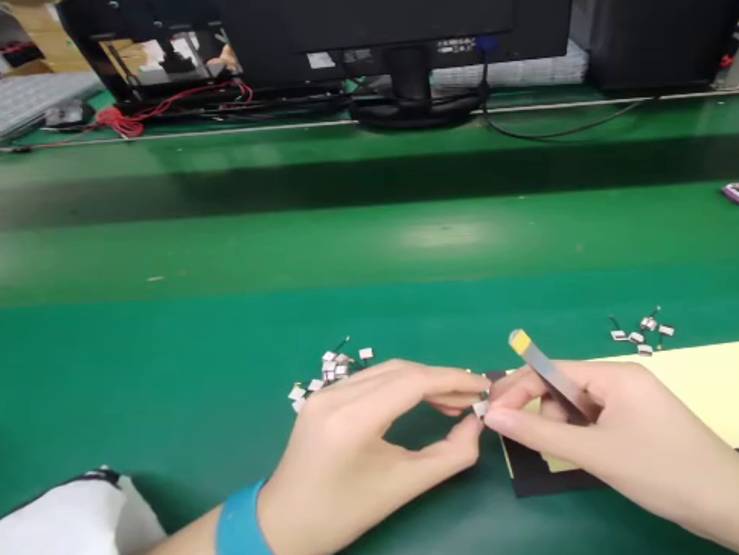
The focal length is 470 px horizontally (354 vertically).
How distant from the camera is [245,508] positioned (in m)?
0.240

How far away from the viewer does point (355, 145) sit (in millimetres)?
621

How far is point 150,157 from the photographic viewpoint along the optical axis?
70.3 cm

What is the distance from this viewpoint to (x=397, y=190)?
62.6 centimetres

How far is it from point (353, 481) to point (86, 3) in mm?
772

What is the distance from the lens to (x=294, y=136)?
0.659 m

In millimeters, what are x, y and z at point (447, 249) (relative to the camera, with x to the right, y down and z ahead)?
(72, -36, 427)

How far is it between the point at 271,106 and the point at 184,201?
0.245m

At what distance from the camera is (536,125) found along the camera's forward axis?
558 mm

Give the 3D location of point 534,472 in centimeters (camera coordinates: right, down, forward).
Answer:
(9.0, 13.3, 27.6)

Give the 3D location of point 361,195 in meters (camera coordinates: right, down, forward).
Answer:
(-0.009, -0.149, 0.629)

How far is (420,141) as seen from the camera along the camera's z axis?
23.64 inches

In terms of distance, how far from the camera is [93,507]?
250mm

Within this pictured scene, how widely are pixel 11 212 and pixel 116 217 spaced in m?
0.140

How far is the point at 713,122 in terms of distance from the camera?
20.61 inches

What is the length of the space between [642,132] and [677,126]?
0.053 metres
